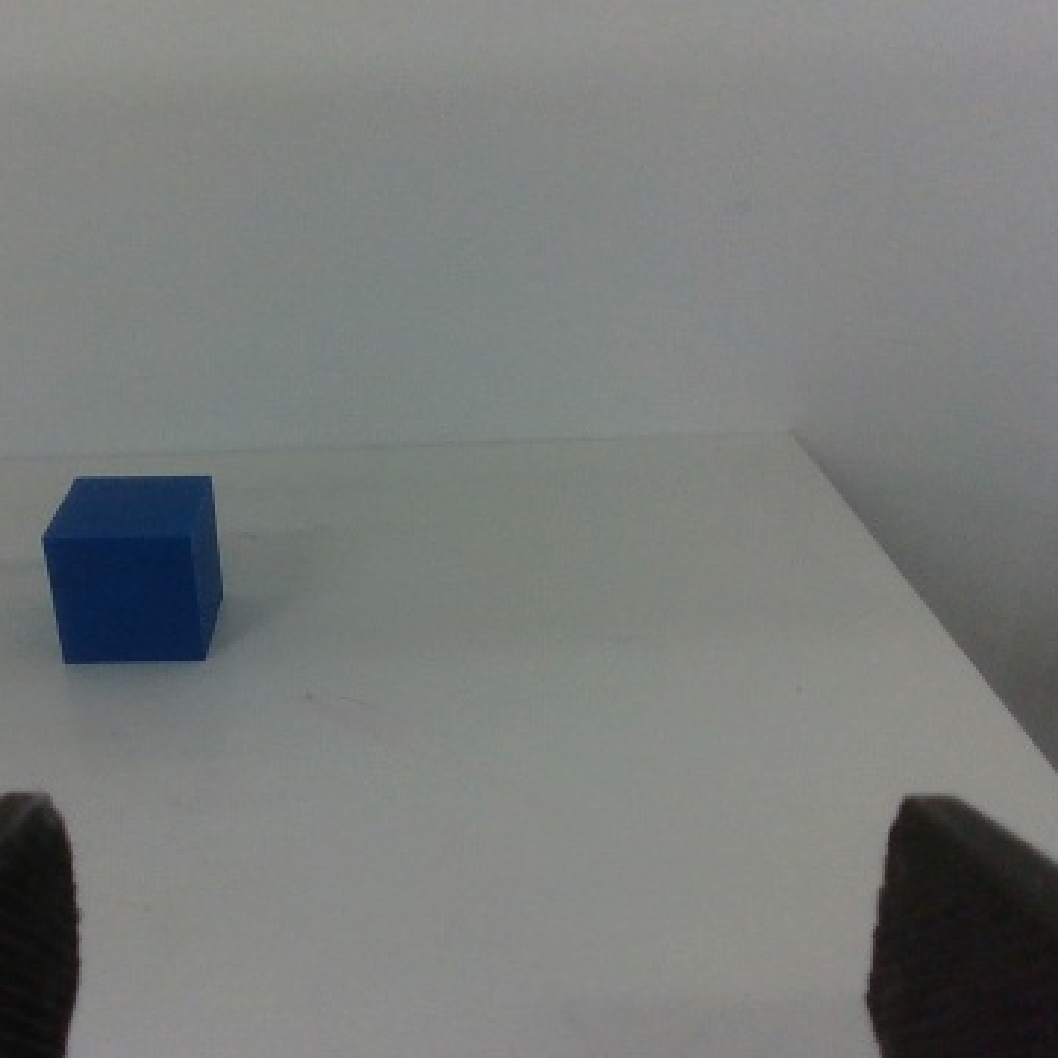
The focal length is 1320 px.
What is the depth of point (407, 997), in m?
0.324
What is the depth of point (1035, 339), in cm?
63.8
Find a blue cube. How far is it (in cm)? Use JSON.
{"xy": [133, 553], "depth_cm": 45.6}
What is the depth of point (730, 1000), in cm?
31.9
